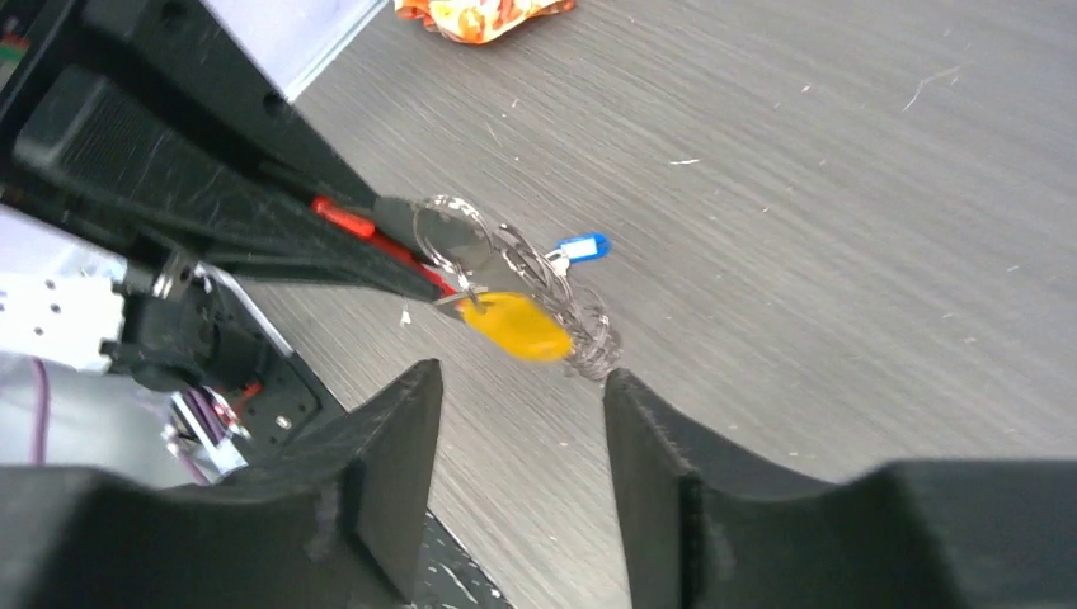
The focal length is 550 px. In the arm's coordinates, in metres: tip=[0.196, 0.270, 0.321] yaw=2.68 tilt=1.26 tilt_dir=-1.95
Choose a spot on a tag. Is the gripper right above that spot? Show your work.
Tag: at (513, 322)
Where the gripper would land: (629, 472)
Gap right in the picture ≈ -0.004 m
Gap up in the picture ≈ 0.019 m
Picture right, in the arm's axes = (cos(yaw), sin(yaw)) = (cos(2.68), sin(2.68)) = (-0.895, 0.445)
Picture up, in the arm's axes = (-sin(yaw), cos(yaw)) = (-0.445, -0.895)
Move = gap right × picture right + gap up × picture up = -0.004 × (-0.895, 0.445) + 0.019 × (-0.445, -0.895) = (-0.005, -0.019) m
Target = tip + move = (0.196, 0.270) + (-0.005, -0.019) = (0.191, 0.251) m
Length of the move = √((-0.005)² + (-0.019)²) = 0.01965 m
Lined up (within 0.02 m)? 0.01965 < 0.02, so yes
